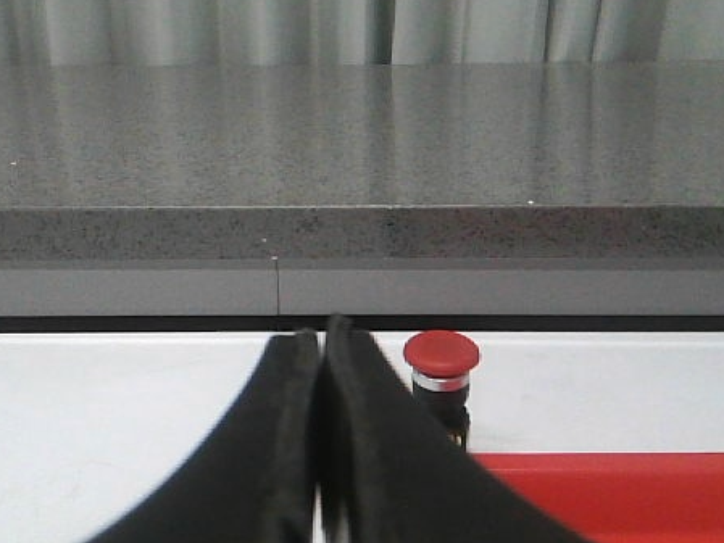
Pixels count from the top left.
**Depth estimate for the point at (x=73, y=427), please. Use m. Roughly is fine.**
0.47 metres.

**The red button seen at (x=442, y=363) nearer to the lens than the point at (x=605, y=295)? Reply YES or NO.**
YES.

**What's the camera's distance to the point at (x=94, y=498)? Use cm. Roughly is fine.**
42 centimetres.

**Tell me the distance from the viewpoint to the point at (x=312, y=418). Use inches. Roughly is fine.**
4 inches.

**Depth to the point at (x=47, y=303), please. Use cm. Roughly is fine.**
57 centimetres.

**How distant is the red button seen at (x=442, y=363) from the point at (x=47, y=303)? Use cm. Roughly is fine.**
32 centimetres.

